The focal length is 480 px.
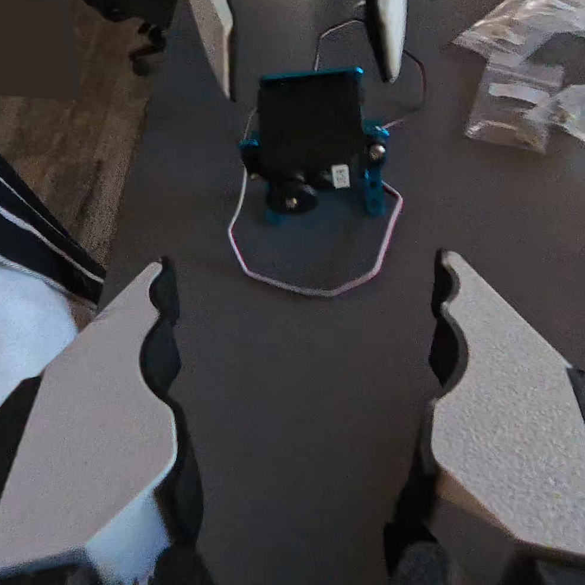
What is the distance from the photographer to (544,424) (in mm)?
77

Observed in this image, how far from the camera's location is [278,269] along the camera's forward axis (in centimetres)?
22.2

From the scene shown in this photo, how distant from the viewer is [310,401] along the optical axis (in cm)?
18.8

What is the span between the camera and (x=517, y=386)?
8.4 centimetres

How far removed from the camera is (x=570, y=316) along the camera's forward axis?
0.620 feet

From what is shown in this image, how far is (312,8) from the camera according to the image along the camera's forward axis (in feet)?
1.063

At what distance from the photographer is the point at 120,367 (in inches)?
3.61

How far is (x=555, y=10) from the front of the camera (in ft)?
0.889

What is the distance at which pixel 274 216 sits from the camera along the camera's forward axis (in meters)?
0.235
